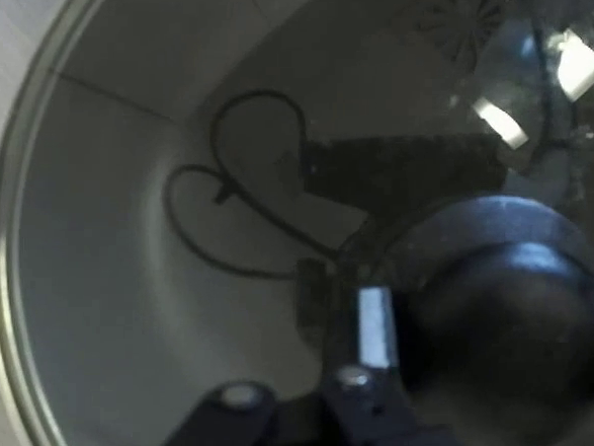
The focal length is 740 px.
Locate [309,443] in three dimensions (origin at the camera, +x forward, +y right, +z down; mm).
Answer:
(114, 2, 34)

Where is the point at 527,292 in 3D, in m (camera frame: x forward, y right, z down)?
(0.146, 0.046, 0.014)

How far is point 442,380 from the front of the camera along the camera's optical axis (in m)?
0.151

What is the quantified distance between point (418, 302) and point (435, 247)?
1.4 centimetres

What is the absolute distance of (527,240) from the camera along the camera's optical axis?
0.155 metres

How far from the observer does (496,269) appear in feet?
0.486

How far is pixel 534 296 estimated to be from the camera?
5.73 inches

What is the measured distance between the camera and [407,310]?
0.157 metres

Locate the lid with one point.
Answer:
(460, 162)

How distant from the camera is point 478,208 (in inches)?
6.56

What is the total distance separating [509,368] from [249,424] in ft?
0.205

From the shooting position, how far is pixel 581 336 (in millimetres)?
147

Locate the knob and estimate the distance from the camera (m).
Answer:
(511, 324), 0.146 m

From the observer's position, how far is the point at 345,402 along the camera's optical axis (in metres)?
0.117
